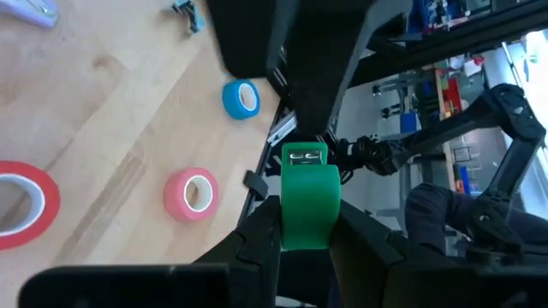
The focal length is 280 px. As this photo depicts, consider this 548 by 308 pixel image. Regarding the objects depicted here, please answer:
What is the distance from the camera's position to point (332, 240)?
9.5 centimetres

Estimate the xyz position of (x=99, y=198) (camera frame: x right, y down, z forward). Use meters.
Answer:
(-0.166, 0.039, 0.259)

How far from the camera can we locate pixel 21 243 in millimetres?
192

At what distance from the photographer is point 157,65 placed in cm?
33.2

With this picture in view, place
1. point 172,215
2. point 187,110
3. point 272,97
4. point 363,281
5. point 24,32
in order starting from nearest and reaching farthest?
1. point 363,281
2. point 24,32
3. point 172,215
4. point 187,110
5. point 272,97

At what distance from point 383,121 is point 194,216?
15.881ft

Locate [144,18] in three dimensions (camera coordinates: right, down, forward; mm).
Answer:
(-157, -165, 327)

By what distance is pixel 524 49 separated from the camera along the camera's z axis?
12.985 ft

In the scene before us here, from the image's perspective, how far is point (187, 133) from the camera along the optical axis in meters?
0.36

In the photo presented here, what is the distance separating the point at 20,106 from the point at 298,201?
257mm

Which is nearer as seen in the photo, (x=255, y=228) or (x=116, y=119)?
(x=255, y=228)

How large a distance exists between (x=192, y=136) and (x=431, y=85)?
508.0cm

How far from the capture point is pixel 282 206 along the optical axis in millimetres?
88

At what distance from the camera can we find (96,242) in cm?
25.0

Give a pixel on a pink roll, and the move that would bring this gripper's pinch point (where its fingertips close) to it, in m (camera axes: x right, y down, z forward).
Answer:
(193, 192), offset (-0.112, 0.025, 0.231)

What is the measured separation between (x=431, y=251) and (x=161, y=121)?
1.049 feet

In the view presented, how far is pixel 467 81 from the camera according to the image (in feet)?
14.10

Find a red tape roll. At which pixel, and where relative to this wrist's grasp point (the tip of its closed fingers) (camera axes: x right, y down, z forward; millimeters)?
(17, 205), offset (-208, 18, 100)

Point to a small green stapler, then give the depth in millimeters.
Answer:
[306,185], 86 millimeters

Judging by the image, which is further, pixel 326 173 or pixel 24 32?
pixel 24 32
